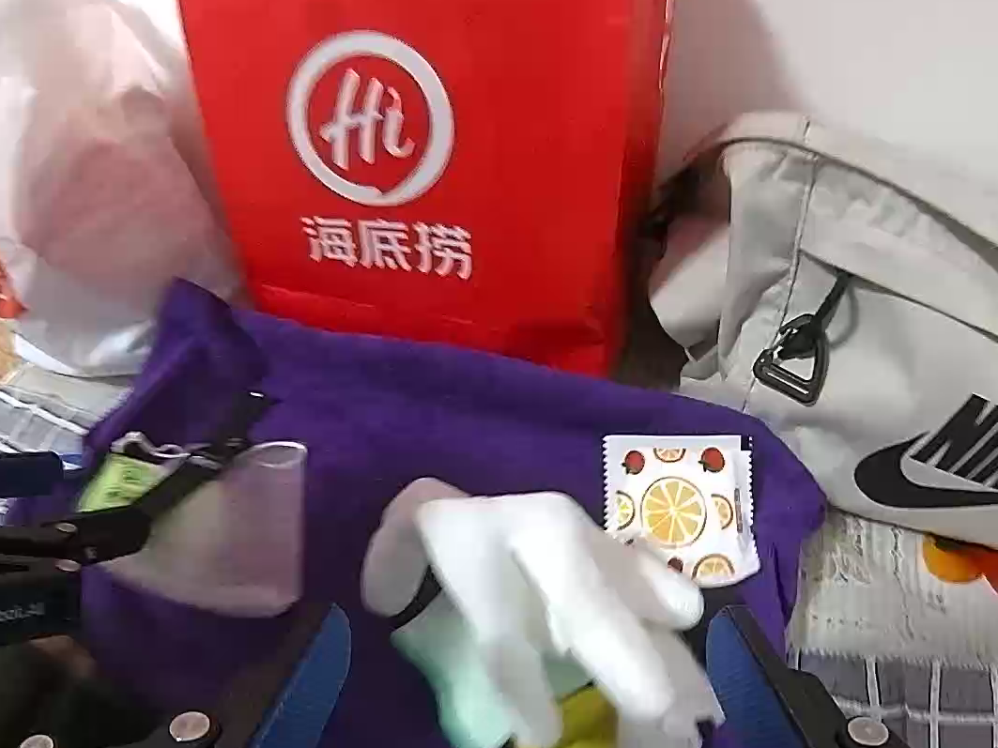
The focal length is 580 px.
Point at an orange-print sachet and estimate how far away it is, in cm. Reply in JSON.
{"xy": [682, 508], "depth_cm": 22.5}
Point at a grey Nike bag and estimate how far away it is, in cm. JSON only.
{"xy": [941, 385], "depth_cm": 20.5}
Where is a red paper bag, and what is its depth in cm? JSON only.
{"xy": [422, 131], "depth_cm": 21.5}
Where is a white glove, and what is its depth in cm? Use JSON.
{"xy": [564, 600], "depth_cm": 15.9}
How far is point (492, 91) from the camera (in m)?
0.196
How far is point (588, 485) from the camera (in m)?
0.273
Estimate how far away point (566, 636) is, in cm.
15.7
